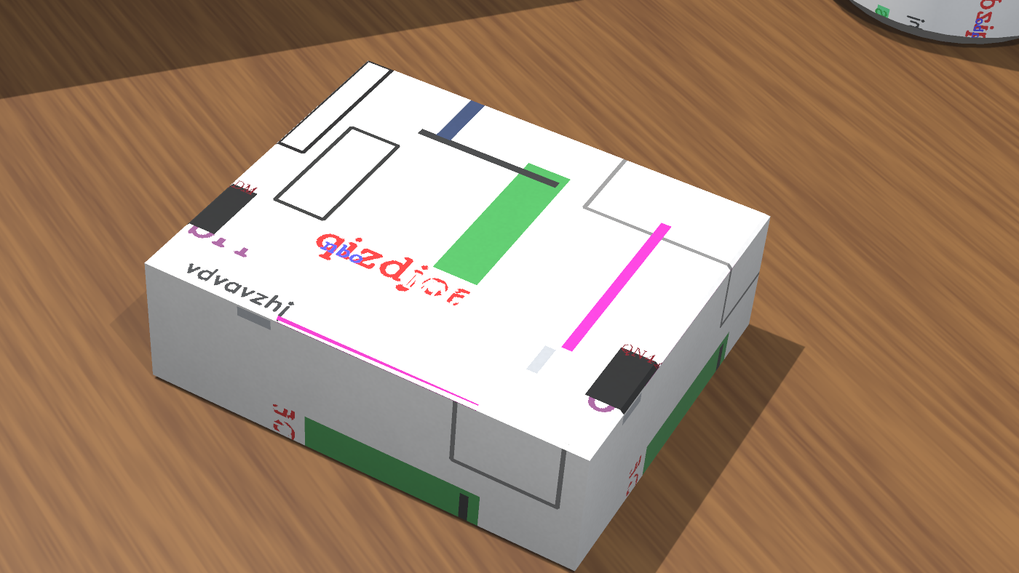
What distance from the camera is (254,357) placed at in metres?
0.37

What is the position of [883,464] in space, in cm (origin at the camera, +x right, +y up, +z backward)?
(7.2, -3.4, -38.3)

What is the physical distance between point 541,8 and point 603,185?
0.366ft

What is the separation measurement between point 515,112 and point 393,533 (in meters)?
0.13

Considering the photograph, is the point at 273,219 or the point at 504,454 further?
the point at 273,219

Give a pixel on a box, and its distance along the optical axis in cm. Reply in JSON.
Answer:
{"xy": [458, 305], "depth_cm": 36.3}

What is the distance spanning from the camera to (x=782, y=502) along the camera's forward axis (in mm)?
373

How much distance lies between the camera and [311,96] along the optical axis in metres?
0.46

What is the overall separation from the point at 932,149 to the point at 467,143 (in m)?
0.12

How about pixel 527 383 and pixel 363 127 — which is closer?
pixel 527 383

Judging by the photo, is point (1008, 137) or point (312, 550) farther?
point (1008, 137)

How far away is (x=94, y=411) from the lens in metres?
0.38

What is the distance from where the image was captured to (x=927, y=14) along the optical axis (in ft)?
1.58

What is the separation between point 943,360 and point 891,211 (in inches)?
1.88

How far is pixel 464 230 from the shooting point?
37.9 cm

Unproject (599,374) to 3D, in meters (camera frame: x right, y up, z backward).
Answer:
(0.016, -0.016, -0.352)

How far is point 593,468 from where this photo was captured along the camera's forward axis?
34.1 cm

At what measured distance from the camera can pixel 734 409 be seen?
0.39 metres
